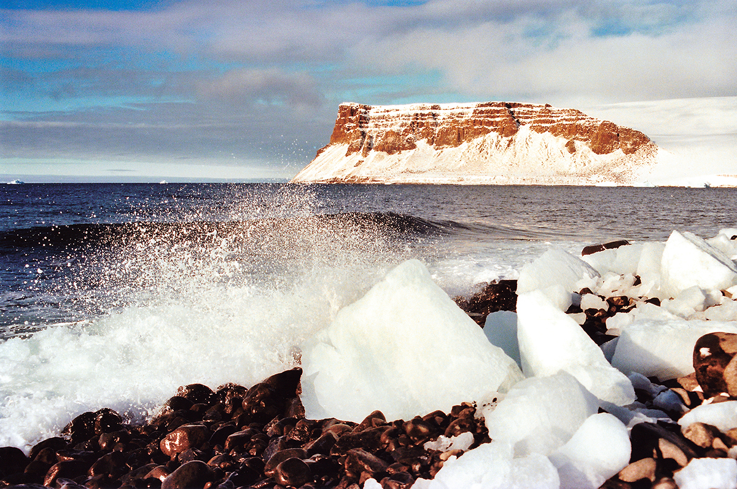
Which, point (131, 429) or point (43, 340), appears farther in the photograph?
point (43, 340)

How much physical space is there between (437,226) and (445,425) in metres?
18.5

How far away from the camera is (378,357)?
11.0ft

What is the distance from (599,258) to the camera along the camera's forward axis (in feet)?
19.6

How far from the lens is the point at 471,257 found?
11.3 meters

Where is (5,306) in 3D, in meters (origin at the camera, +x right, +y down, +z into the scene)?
(-6.02, 1.03, 7.31)

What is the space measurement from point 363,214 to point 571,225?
1089cm

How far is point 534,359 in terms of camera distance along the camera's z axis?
294 centimetres

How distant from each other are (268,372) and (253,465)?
1.73 metres

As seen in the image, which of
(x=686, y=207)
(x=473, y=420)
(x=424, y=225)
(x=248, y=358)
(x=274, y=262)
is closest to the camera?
(x=473, y=420)

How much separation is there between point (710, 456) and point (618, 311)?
299 cm

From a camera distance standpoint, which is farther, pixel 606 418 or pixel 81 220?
pixel 81 220

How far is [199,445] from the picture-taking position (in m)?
3.16

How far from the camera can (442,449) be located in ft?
8.05

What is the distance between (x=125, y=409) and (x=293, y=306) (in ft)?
6.72

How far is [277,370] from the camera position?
4.46 meters

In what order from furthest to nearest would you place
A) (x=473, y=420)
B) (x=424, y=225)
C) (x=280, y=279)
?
(x=424, y=225), (x=280, y=279), (x=473, y=420)

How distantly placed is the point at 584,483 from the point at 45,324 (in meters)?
7.04

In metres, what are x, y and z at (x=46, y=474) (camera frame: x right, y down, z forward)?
(-2.19, 1.57, 3.00)

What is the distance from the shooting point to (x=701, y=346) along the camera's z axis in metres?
2.45

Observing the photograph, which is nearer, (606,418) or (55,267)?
(606,418)

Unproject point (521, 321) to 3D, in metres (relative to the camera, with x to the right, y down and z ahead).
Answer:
(1.06, 0.54, 3.06)

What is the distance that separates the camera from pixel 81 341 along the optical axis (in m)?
5.05
